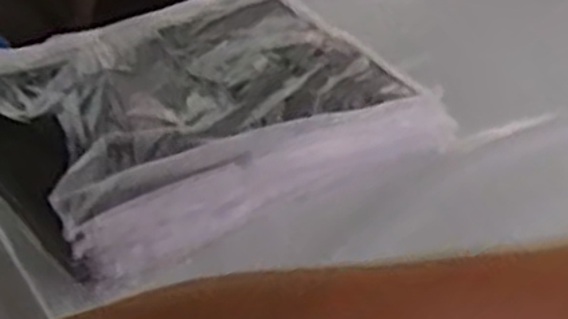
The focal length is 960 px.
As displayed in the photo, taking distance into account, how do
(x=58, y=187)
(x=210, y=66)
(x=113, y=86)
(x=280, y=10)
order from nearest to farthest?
(x=58, y=187) → (x=113, y=86) → (x=210, y=66) → (x=280, y=10)

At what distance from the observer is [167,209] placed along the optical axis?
0.761 m

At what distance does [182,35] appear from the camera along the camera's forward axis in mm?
971

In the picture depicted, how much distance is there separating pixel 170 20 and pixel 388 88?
237 mm

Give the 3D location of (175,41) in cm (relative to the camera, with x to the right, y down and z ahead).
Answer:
(-10.8, -11.8, 96.5)

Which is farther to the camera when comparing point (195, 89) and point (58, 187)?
point (195, 89)

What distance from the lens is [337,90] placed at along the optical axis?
90.1cm

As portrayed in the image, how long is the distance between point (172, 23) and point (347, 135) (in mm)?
242

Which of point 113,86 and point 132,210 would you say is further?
point 113,86

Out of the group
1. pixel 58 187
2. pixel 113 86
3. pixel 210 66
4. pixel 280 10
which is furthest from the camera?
pixel 280 10

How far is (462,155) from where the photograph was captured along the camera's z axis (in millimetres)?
923

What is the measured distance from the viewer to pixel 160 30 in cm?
96.6

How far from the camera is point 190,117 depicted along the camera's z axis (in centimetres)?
84.4

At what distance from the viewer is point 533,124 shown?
3.161ft

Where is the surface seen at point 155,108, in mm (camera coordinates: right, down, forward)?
(-112, -44, 838)

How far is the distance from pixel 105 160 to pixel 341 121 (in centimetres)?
21.6

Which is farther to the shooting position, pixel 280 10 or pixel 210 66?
pixel 280 10

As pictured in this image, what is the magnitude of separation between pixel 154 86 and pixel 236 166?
0.447 feet

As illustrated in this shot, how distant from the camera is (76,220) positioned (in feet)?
2.332

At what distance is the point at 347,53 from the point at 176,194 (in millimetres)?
273

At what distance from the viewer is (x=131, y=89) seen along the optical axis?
0.843 metres

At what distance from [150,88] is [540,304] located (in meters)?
0.633

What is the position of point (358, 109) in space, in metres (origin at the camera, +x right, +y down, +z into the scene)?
(0.067, -0.045, 0.859)
